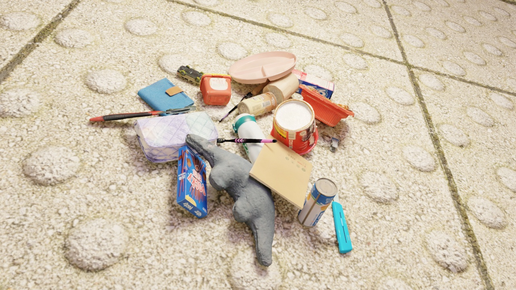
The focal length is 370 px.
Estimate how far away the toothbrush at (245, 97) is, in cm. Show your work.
Edges: (219, 120), (252, 93)
Real size parallel to the image plane ≈ 13.0 cm
Size in pixels = √((252 − 219)² + (120 − 93)²) = 43 px
Distance from the camera = focal length × real size / size in pixels = 370 × 13.0 / 43 = 111.9 cm
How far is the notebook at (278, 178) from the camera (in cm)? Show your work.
Edges: (258, 155), (307, 188)
Real size parallel to the image plane ≈ 14.8 cm
Size in pixels = √((307 − 258)² + (188 − 155)²) = 59 px
Distance from the camera = focal length × real size / size in pixels = 370 × 14.8 / 59 = 92.8 cm
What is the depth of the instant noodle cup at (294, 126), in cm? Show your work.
Edges: (299, 99), (299, 154)
Real size parallel to the image plane ≈ 15.3 cm
Size in pixels = 154 − 99 = 55 px
Distance from the camera = focal length × real size / size in pixels = 370 × 15.3 / 55 = 102.9 cm
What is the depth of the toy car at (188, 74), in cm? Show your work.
Edges: (178, 68), (201, 79)
Real size parallel to the image plane ≈ 7.8 cm
Size in pixels = √((201 − 178)² + (79 − 68)²) = 25 px
Distance from the camera = focal length × real size / size in pixels = 370 × 7.8 / 25 = 115.4 cm
